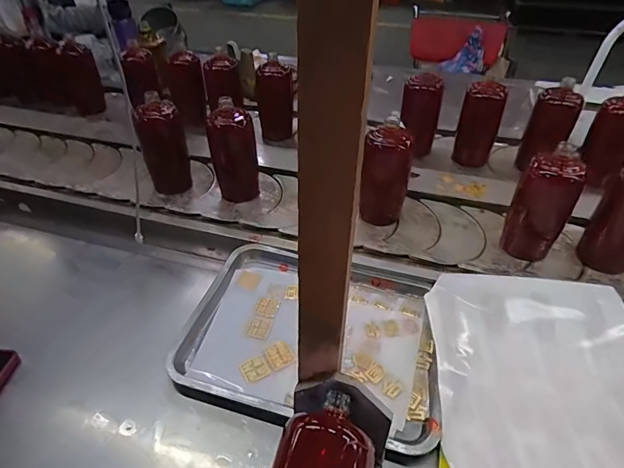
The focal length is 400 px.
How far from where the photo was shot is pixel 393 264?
2.165 ft

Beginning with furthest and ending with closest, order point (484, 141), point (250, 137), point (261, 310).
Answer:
point (484, 141)
point (250, 137)
point (261, 310)

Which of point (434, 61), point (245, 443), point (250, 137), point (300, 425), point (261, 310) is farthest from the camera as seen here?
point (434, 61)

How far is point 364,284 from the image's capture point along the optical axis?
63.0 centimetres

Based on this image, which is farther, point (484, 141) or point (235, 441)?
point (484, 141)

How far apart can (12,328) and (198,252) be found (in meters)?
0.56

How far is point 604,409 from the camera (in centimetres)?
47.6

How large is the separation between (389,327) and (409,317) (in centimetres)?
3.7

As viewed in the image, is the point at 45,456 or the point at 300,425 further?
the point at 45,456

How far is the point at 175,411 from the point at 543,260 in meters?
0.60

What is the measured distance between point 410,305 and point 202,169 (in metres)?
0.54

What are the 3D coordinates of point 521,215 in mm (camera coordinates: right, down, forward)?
(335, -30, 647)

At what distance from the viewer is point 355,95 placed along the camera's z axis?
0.762 ft

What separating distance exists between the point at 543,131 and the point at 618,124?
0.413 ft

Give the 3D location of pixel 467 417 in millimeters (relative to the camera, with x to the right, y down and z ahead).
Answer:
(180, 212, 469)

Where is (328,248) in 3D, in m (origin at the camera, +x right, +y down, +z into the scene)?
(0.012, 0.011, 0.299)

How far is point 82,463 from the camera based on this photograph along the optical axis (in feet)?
1.77

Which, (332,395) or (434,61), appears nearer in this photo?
(332,395)

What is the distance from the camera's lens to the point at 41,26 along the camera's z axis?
140.1 cm

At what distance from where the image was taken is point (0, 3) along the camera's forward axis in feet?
4.79

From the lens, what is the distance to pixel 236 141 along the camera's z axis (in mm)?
756

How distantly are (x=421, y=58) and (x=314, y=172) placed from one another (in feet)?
6.55

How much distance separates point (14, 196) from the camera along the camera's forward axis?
764mm
